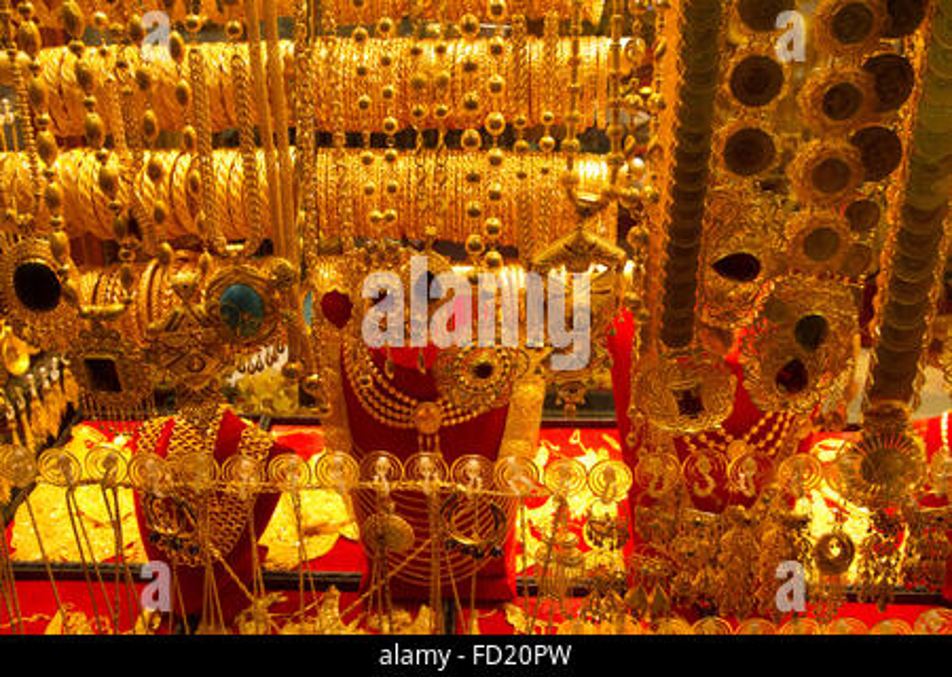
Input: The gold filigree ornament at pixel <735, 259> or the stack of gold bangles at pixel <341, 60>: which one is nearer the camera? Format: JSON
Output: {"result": "gold filigree ornament"}
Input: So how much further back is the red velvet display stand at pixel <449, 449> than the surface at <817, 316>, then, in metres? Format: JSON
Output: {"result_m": 0.28}
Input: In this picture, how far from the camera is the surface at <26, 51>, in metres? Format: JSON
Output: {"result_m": 1.26}
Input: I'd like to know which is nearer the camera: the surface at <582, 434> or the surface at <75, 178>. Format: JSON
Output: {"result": "surface at <75, 178>"}
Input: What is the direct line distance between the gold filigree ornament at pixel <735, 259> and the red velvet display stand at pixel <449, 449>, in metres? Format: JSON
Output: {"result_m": 0.40}
